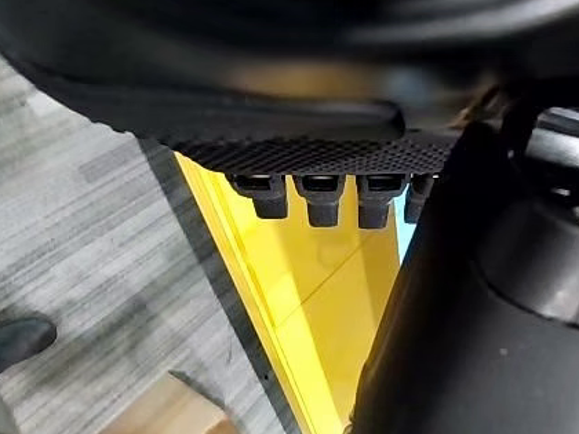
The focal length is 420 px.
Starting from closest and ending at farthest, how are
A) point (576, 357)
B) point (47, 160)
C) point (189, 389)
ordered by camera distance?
point (576, 357) < point (47, 160) < point (189, 389)

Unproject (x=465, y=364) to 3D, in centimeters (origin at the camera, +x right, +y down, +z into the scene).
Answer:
(2.5, 2.1, 5.4)

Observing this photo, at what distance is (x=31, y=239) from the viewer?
701mm

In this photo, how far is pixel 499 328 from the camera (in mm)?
50

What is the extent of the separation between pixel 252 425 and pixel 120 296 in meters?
0.63

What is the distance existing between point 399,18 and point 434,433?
2.25 inches

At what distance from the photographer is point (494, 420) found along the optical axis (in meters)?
0.05

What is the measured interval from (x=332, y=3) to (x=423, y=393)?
0.05m

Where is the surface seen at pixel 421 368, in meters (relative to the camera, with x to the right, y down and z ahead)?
(0.020, 0.023, 0.059)

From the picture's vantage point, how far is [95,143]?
728 mm

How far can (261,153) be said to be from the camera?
3.57 inches

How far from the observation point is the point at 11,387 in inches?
28.72

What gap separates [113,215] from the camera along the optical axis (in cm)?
76.9

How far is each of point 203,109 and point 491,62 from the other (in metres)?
0.04

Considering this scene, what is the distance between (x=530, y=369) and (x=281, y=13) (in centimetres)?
5.3

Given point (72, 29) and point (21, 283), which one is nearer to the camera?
point (72, 29)

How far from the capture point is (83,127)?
71.0 cm

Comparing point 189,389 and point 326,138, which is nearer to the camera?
point 326,138

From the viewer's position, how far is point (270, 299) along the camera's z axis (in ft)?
2.54

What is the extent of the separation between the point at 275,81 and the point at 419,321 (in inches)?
1.52

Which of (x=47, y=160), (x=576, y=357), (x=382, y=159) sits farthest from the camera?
(x=47, y=160)

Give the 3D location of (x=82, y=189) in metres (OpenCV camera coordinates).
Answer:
(-0.322, -0.039, 0.728)
